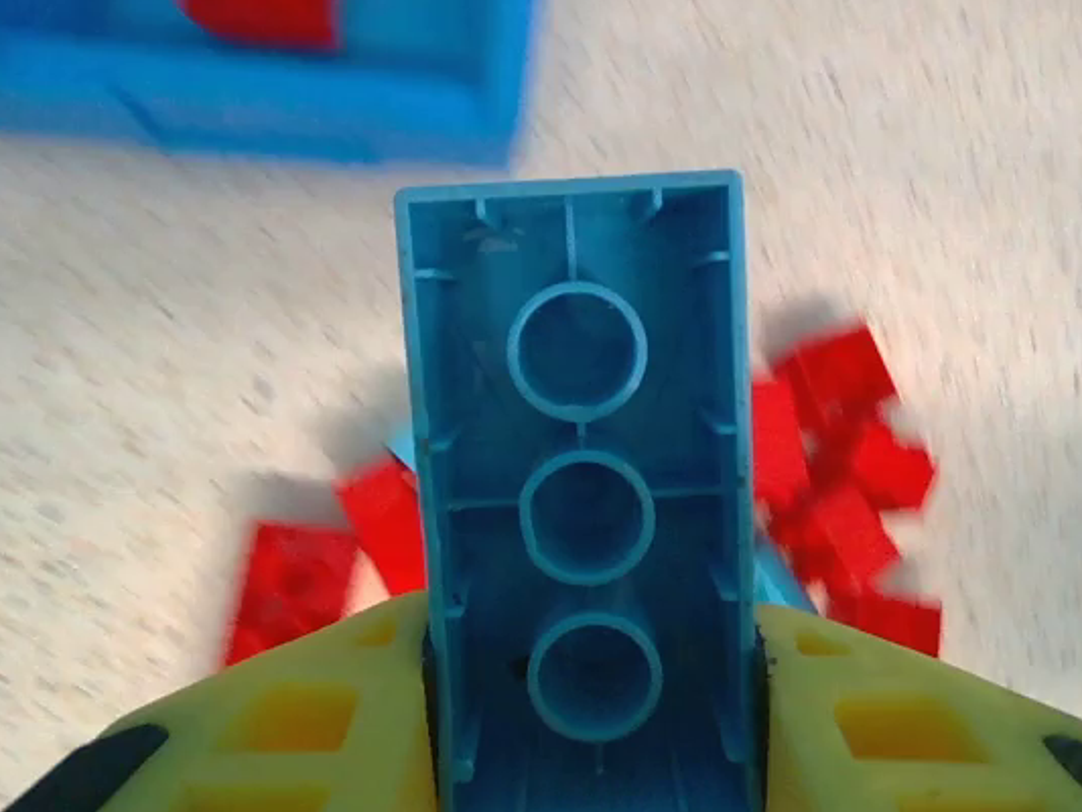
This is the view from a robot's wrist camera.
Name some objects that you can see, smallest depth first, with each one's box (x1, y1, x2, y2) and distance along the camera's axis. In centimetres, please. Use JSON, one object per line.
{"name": "red toy brick", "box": [225, 522, 357, 666], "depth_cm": 22.4}
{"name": "red toy brick", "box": [337, 457, 426, 597], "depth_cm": 22.5}
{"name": "red toy brick", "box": [777, 485, 901, 591], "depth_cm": 25.4}
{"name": "red toy brick", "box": [751, 378, 810, 512], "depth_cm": 25.4}
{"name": "red toy brick", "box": [826, 591, 942, 658], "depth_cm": 26.0}
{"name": "red toy brick", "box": [812, 420, 936, 512], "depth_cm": 26.2}
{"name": "red toy brick", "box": [773, 325, 897, 432], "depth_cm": 27.5}

